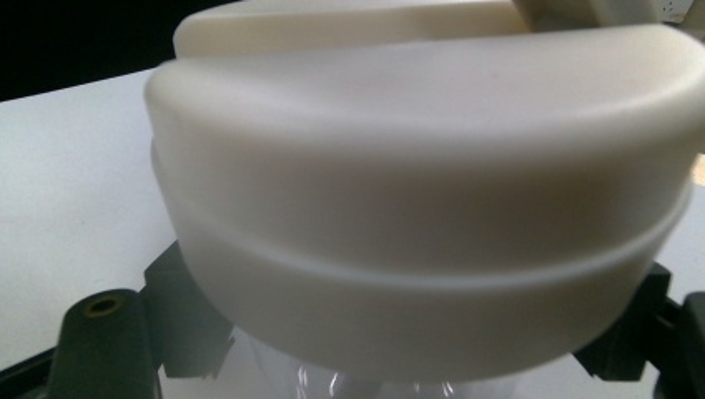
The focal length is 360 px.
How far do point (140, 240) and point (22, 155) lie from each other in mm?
146

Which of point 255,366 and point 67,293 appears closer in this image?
point 255,366

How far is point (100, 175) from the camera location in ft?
0.75

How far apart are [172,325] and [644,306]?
0.299 feet

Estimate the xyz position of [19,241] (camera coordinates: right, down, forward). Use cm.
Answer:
(-16.6, 2.1, 17.9)

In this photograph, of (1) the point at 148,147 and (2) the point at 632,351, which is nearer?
(2) the point at 632,351

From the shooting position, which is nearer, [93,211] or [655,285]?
[655,285]

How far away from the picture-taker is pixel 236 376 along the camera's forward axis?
0.13 meters

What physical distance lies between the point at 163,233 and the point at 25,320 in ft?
0.20

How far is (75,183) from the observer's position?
0.22 m

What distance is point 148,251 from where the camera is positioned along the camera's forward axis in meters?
0.17

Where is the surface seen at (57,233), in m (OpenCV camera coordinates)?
(-0.152, 0.018, 0.185)

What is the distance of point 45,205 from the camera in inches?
7.99

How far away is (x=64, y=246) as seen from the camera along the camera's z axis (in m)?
0.18

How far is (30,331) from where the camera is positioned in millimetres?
140

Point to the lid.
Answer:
(424, 190)

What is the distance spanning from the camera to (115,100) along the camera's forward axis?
1.077 feet
